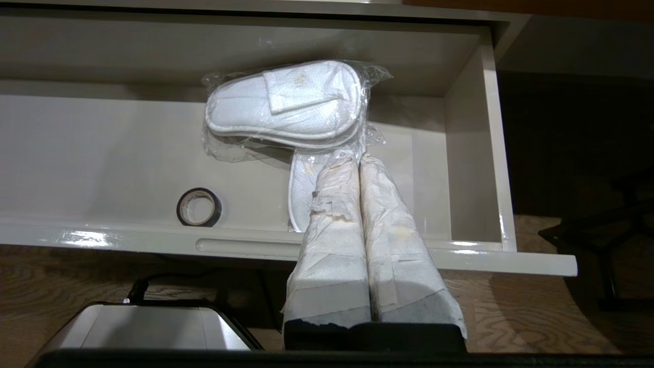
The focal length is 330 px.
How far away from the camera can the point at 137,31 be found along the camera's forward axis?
0.464 meters

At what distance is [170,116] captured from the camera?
0.512m

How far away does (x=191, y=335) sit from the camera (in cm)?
56.1

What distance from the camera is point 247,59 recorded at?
0.501 metres

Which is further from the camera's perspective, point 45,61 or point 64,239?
point 45,61

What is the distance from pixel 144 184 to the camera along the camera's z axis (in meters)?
0.485

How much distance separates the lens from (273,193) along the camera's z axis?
48.0 centimetres

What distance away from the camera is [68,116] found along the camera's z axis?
51.6cm

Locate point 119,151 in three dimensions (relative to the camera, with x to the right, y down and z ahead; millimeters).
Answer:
(-317, -53, 499)

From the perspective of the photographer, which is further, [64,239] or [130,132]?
[130,132]

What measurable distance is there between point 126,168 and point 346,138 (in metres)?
0.332

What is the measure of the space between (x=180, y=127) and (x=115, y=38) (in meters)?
0.155

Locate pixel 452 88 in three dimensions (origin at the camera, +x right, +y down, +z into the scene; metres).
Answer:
(0.193, -0.149, 0.502)

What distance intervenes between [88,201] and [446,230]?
0.521m

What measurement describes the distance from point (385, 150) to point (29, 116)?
0.565 metres

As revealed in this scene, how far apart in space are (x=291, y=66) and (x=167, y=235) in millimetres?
301

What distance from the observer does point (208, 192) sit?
1.548 feet

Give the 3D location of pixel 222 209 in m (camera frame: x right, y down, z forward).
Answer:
(-0.152, 0.035, 0.475)

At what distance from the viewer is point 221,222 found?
1.544ft

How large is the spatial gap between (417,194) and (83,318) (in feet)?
2.009

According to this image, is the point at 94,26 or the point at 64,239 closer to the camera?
the point at 64,239
